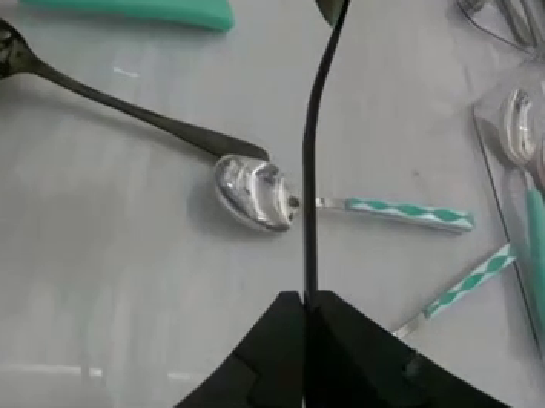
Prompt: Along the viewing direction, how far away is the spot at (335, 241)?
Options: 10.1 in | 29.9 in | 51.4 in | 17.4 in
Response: 10.1 in

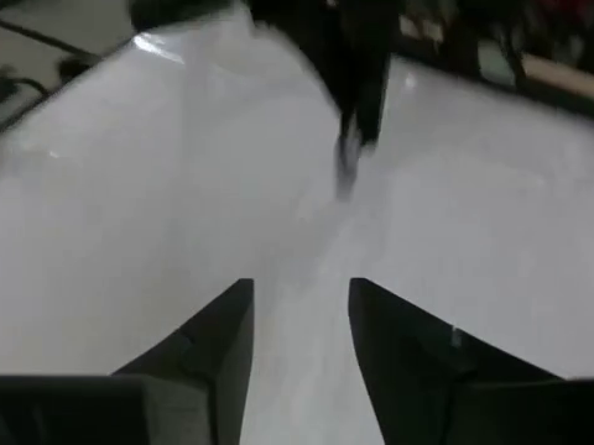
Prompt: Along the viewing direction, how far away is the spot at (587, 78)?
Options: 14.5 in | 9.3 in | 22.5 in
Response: 22.5 in

